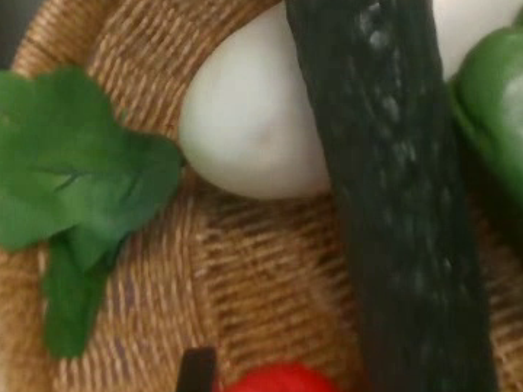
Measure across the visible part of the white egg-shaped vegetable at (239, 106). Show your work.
Real size: about 5.1 cm
Endpoints: (223, 42), (264, 198)
Apparent size = sqrt((264 - 223)^2 + (198 - 42)^2) = 161 px
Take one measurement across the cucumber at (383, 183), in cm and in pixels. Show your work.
Real size: about 3.2 cm
Endpoints: (334, 194), (456, 168)
Apparent size = sqrt((456 - 334)^2 + (194 - 168)^2) = 125 px
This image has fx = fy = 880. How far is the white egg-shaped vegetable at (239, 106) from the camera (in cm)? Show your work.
Distance = focal length * real size / apparent size = 880 * 5.1 / 161 = 27.9 cm
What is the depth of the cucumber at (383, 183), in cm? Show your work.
Distance = focal length * real size / apparent size = 880 * 3.2 / 125 = 22.5 cm
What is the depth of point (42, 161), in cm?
28.6
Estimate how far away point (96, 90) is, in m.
0.297
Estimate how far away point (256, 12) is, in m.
0.311
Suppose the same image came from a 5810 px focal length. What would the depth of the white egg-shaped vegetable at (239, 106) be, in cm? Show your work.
Distance = focal length * real size / apparent size = 5810 * 5.1 / 161 = 184.0 cm
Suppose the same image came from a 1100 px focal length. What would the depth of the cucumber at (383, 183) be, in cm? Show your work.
Distance = focal length * real size / apparent size = 1100 * 3.2 / 125 = 28.2 cm
